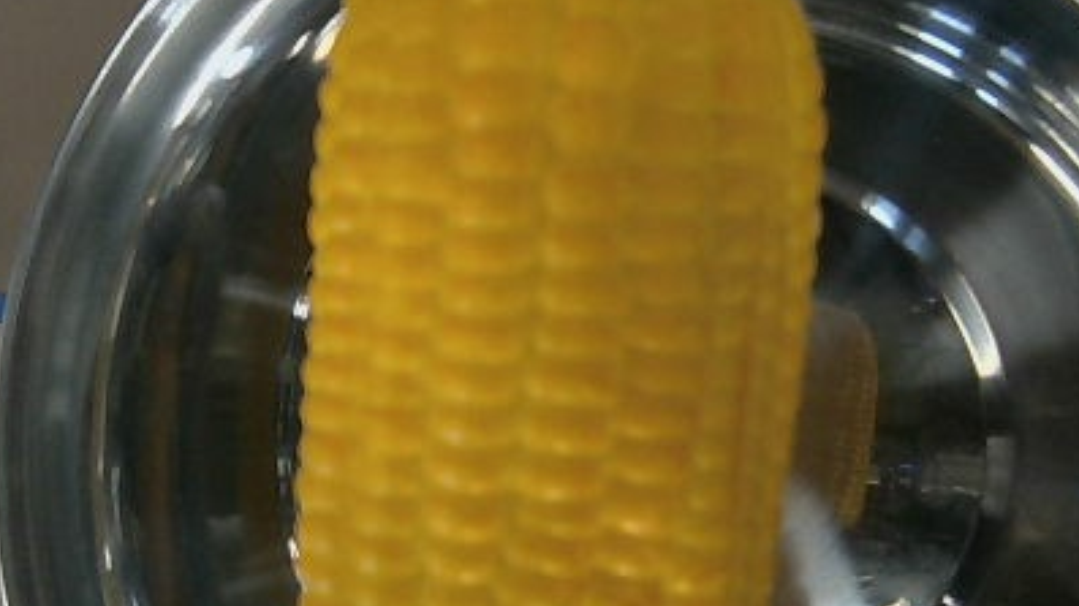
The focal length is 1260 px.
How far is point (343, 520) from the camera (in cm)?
12.0
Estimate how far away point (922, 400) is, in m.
0.27
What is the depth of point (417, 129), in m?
0.11
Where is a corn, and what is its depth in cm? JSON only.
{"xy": [572, 137], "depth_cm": 10.9}
